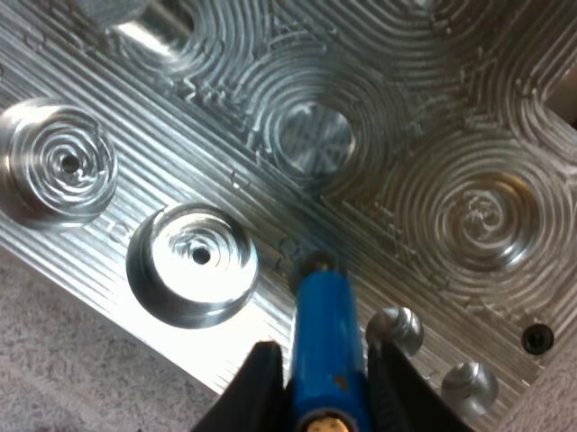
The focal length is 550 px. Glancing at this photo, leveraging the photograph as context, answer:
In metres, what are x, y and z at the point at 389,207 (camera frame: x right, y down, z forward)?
(0.030, -0.005, 0.172)

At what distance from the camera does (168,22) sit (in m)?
0.145

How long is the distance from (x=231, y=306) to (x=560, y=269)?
106 mm

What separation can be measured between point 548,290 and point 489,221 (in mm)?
30

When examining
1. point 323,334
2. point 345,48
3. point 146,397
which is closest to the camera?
point 323,334

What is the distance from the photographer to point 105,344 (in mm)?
239

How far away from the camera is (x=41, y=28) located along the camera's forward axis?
0.534 feet

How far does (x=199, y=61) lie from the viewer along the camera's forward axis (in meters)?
0.165

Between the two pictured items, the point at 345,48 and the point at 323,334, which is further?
the point at 345,48

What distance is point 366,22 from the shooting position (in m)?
0.164

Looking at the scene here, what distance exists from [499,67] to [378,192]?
52mm

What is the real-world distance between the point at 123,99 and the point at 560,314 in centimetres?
15.3

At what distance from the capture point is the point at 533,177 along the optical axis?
17.1 cm

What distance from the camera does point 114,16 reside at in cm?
12.3

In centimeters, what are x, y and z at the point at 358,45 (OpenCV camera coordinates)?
(1.9, -5.4, 16.5)

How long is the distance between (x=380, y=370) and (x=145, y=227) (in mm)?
102

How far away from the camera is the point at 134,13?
0.123m

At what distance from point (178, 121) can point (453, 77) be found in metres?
0.084

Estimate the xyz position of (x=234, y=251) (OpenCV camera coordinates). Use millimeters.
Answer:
(-19, 9, 176)

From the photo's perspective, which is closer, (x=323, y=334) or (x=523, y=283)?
(x=323, y=334)

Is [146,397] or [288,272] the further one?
[146,397]

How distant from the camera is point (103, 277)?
0.176 meters

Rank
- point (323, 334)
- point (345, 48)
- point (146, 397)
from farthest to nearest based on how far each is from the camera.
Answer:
point (146, 397), point (345, 48), point (323, 334)
